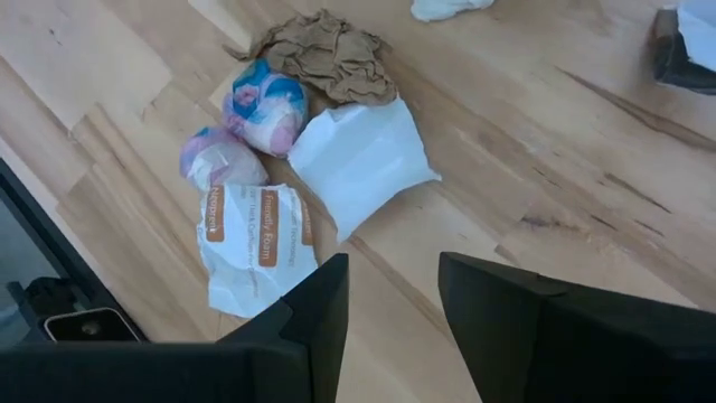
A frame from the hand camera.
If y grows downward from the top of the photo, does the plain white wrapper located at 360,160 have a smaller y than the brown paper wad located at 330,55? no
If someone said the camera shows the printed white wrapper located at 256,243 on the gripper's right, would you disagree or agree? disagree
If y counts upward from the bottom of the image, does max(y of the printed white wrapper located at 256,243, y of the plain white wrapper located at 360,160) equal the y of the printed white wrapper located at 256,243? no
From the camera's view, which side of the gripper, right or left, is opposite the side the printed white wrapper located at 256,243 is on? right
